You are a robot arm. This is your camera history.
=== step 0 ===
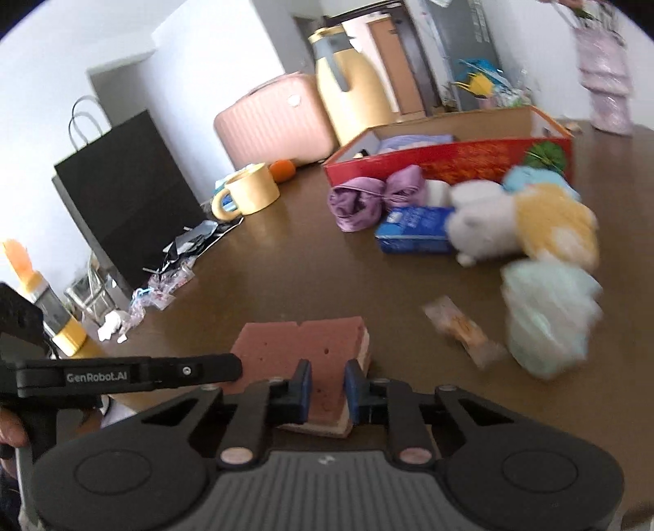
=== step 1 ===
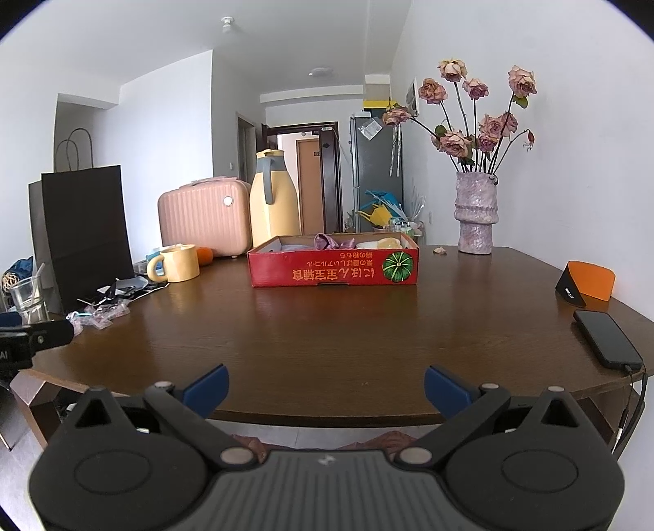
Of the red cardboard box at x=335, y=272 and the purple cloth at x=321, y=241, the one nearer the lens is the red cardboard box.
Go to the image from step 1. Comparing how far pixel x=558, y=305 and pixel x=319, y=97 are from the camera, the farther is pixel x=319, y=97.
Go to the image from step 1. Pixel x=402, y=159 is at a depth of 3191mm.
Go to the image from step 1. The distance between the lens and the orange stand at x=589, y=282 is 436mm.
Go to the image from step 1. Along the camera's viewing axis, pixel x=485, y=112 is 1037mm out.
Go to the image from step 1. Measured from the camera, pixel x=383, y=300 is 492mm away.
